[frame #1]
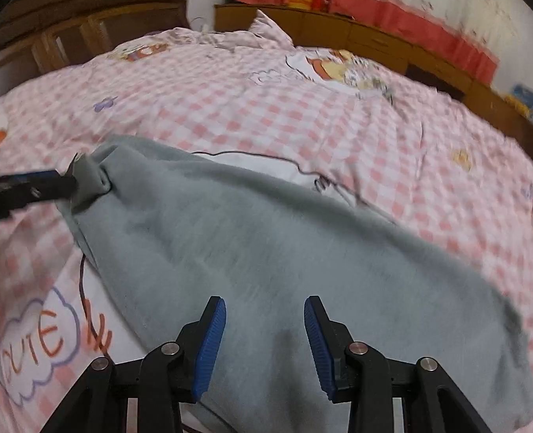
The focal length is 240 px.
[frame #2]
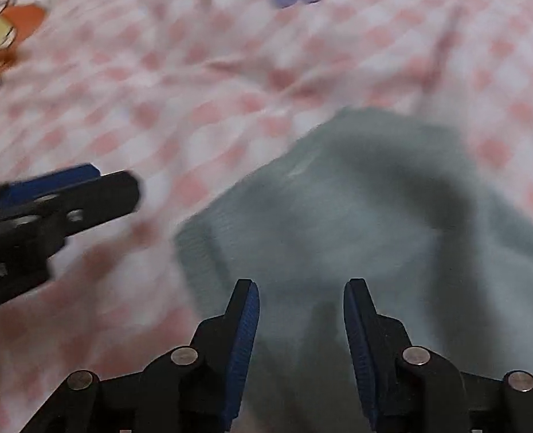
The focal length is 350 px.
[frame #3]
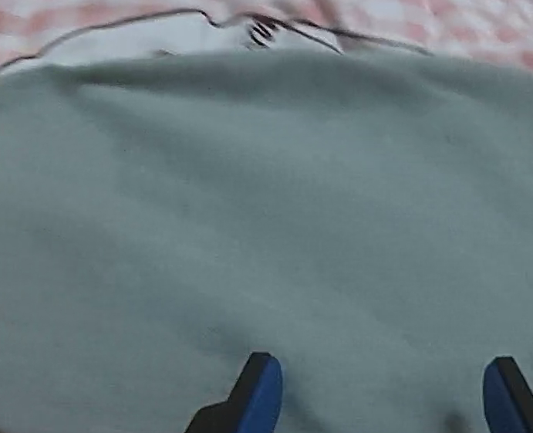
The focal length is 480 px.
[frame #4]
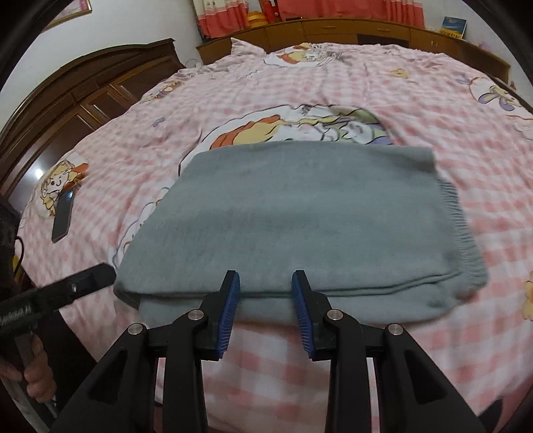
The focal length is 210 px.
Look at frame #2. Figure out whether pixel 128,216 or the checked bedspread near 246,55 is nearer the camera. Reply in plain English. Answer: Pixel 128,216 is closer.
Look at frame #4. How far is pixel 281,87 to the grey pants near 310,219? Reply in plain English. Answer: They're about 40.2 centimetres apart.
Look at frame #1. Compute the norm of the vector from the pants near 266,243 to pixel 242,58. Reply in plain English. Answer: ~61.4 centimetres
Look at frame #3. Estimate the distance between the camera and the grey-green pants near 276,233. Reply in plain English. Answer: Looks like 17.0 centimetres.
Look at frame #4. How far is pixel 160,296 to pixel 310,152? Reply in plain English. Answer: Roughly 19.3 centimetres in a straight line.
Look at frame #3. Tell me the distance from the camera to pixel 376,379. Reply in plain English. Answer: Around 13.8 centimetres.
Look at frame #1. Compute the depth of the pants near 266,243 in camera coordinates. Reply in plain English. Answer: The camera is 18.7 centimetres from the pants near 266,243.
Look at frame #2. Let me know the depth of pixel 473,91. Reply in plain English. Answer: Looks like 16.5 centimetres.
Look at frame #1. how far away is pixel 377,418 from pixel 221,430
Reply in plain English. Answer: I'd say 10.4 centimetres.
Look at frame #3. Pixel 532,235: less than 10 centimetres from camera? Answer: No.
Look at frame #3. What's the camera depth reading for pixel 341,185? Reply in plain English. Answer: Somewhere near 18.3 centimetres.
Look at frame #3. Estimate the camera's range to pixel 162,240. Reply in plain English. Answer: The depth is 16.4 centimetres.
